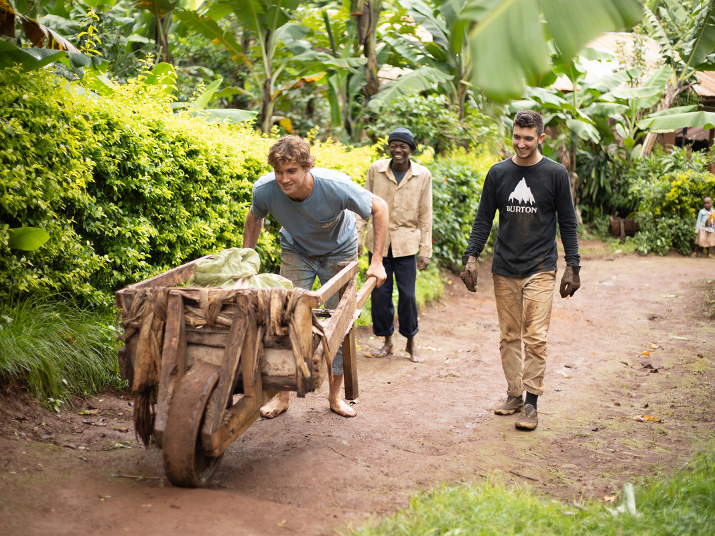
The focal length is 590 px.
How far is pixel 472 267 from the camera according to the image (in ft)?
16.1

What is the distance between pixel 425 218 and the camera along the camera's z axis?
6.57 metres

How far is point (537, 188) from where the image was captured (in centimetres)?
460

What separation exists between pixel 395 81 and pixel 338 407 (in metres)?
8.27

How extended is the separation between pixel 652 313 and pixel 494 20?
8.59 m

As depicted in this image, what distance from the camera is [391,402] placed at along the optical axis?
5.20 meters

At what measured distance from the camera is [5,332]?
388 centimetres

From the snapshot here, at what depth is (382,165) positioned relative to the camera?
661cm

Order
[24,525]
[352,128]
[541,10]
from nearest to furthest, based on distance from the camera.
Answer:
1. [541,10]
2. [24,525]
3. [352,128]

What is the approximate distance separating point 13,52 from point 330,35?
329 inches

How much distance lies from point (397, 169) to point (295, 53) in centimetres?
582

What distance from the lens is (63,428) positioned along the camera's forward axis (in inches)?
152

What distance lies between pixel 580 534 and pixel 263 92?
930 centimetres

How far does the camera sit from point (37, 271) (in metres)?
4.11

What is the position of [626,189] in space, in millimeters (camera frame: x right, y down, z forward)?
(8017, -2345, 17853)

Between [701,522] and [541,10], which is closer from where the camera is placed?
[541,10]

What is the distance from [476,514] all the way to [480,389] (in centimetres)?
300

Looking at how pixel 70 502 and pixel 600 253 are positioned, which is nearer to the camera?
pixel 70 502

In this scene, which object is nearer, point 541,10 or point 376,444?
point 541,10

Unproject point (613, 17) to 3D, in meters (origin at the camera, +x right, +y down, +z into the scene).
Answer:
(0.88, -0.87, 2.07)

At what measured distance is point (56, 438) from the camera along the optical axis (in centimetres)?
369

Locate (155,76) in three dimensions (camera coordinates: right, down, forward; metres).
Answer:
(-2.45, -2.32, 7.11)

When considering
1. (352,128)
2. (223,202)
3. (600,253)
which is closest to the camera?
(223,202)
